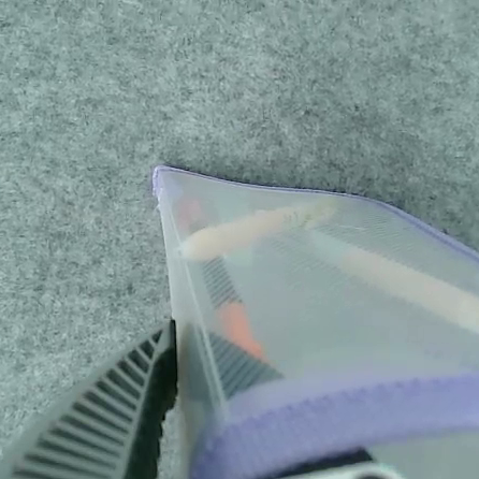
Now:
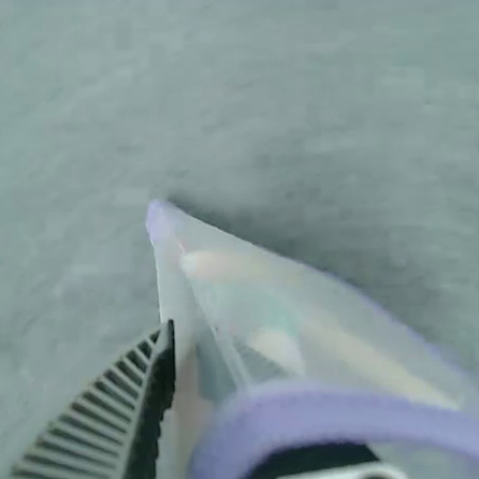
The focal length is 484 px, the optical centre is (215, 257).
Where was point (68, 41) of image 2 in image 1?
out of view
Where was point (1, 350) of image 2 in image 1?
[101, 173]
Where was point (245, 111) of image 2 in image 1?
out of view
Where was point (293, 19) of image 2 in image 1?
out of view
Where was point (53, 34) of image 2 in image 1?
out of view
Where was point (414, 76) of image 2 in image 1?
out of view
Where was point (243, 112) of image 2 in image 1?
out of view
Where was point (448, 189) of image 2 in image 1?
out of view
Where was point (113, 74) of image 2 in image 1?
out of view
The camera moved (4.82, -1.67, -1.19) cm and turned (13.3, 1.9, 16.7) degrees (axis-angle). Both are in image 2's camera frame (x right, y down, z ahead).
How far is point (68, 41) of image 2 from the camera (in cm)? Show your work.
Match in image 1: out of view, so can't triangulate
Estimated depth ~ 34.2 cm
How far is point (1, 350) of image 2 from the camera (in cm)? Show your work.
Match in image 1: (101, 173)
Lens distortion: small
Without the rotation = (101, 173) rotated by (-13.3, -1.9, -16.7) degrees = (82, 323)
Parallax in x = 82 - 1 = 81 px
Pixels from centre = 82 - 215 = -133 px
Depth = (focal length * move right - pixels from centre * move ahead) / parallax = (484 * 4.82 - (-133) * (-1.19)) / 81 = (2332.88 - 158.27) / 81 = 2174.61 / 81 = 26.8 cm
